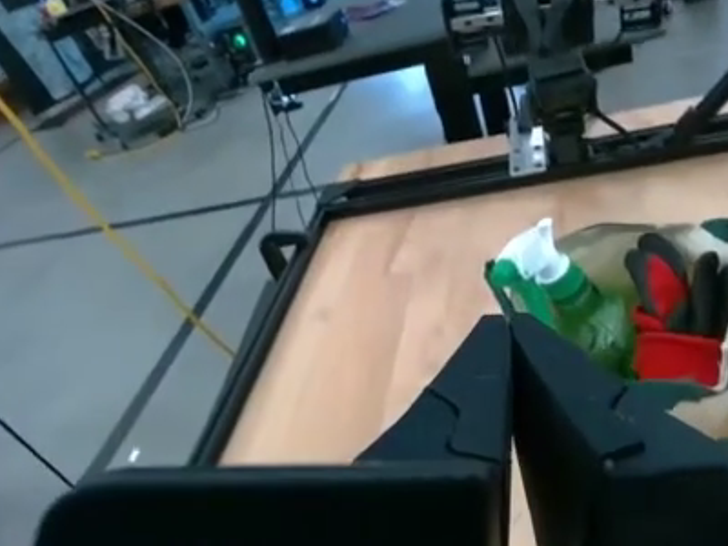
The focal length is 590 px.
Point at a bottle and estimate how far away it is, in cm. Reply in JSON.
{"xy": [535, 272], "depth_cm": 40.1}
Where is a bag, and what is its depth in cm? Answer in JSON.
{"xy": [714, 408], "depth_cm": 33.7}
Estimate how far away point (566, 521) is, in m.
0.071
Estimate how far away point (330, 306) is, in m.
0.716
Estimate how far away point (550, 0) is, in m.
0.484
